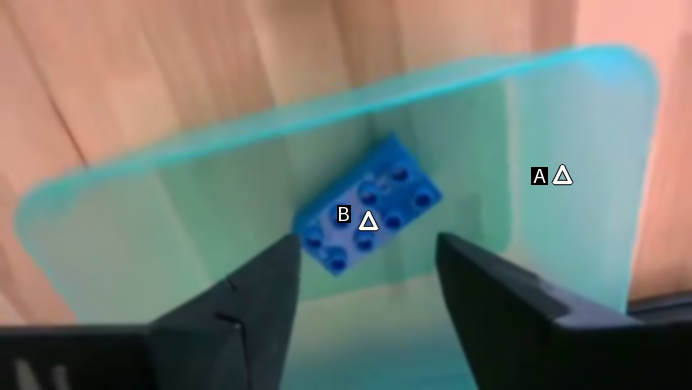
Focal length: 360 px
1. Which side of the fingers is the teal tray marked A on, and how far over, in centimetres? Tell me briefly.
Close to 9.8 cm to the right.
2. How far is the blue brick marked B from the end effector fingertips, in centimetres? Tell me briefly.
About 4.7 cm straight-line.
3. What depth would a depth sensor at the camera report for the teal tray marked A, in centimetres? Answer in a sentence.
It's 17.5 cm away.
